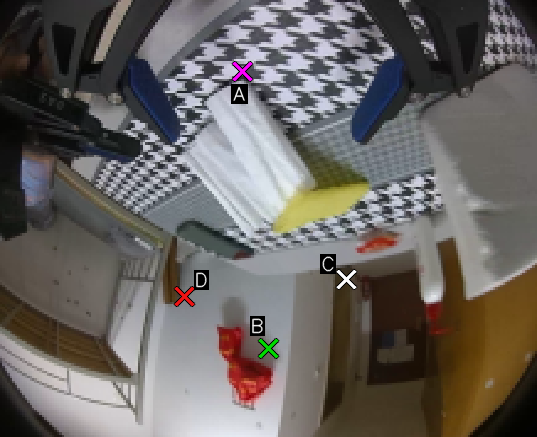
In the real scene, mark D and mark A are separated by 87 inches, point to point.
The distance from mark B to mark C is 70 inches.
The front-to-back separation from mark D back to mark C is 26 inches.
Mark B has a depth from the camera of 45 inches.
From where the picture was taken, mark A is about 6 inches away.
